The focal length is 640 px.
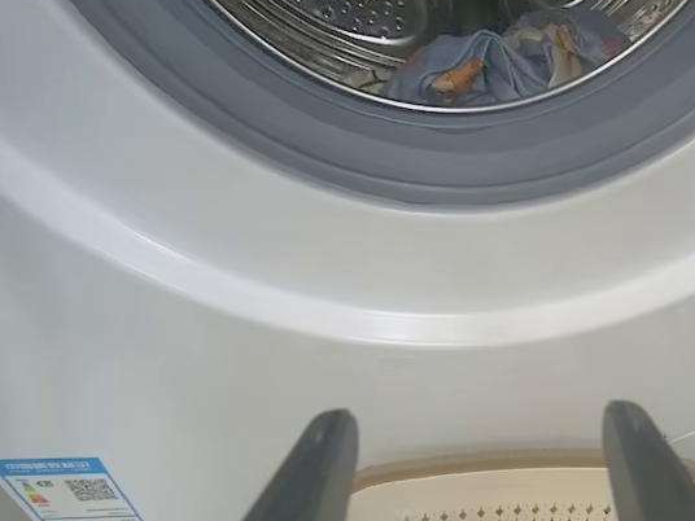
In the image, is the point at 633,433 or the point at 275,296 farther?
the point at 275,296

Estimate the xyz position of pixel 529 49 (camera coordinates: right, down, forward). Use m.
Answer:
(0.129, -0.149, 0.458)

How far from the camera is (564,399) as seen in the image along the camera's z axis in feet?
1.217

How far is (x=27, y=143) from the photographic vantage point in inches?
12.38

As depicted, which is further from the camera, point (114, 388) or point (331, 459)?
point (114, 388)

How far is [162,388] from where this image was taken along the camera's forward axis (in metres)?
0.381

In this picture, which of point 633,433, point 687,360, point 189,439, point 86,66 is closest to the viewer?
point 633,433

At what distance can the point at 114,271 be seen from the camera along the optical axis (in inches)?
13.05

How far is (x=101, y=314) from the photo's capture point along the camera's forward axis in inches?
13.71

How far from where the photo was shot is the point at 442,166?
30.8 cm

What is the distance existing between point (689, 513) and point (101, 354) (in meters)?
0.342

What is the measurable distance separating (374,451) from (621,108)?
0.255 meters

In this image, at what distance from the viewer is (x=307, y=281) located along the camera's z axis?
34.9 centimetres

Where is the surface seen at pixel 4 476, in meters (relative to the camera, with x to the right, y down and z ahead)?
(-0.215, 0.139, 0.442)

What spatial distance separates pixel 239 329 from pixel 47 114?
124 mm

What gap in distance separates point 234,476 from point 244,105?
0.248m

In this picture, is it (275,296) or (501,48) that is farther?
(501,48)

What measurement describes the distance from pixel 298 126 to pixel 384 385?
152 millimetres

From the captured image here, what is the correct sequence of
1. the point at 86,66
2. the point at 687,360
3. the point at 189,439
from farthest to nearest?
1. the point at 189,439
2. the point at 687,360
3. the point at 86,66

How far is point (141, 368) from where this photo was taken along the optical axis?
0.371 meters

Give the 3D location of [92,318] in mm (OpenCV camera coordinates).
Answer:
(-123, 31, 350)

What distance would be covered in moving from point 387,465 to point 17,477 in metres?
0.236

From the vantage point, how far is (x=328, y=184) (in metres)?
0.317
